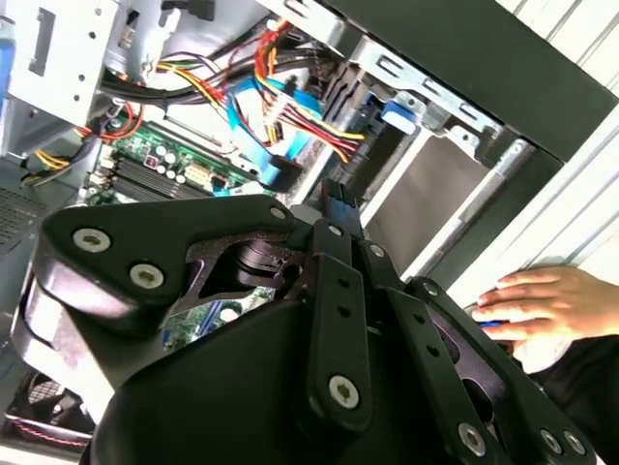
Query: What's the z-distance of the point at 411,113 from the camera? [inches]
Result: About 7.6 inches.
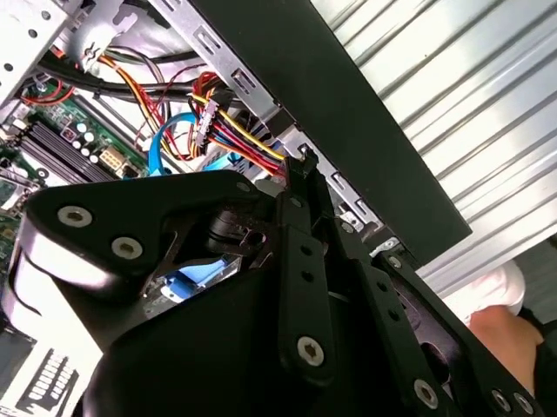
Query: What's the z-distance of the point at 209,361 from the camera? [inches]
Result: About 2.5 inches.
